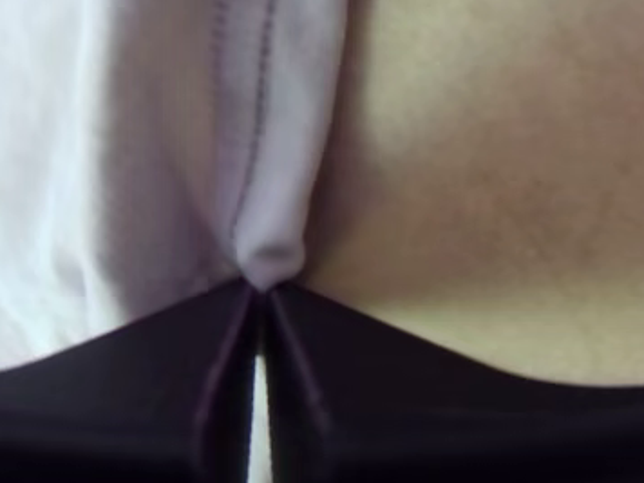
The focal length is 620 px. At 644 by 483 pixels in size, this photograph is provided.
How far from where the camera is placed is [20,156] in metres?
0.12

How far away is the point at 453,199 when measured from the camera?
9.5 cm

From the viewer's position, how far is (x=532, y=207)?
0.09 m

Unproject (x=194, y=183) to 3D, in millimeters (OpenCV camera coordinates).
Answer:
(-21, -10, 102)

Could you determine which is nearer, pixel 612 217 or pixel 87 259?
pixel 612 217

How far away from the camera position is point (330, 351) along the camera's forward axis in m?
0.07

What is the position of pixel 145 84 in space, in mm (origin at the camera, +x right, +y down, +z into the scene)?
(-28, -25, 94)

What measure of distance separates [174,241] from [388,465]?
0.247ft

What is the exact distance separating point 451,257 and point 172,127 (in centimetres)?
5.0

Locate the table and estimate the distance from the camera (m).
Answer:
[521,26], 0.079 m

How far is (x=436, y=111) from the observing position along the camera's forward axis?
9.0cm

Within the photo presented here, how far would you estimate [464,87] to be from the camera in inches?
3.41

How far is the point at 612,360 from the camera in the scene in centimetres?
9.7

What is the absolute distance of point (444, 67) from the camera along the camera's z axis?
86 millimetres

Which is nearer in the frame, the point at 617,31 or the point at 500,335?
the point at 617,31

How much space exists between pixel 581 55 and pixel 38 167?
0.11 meters
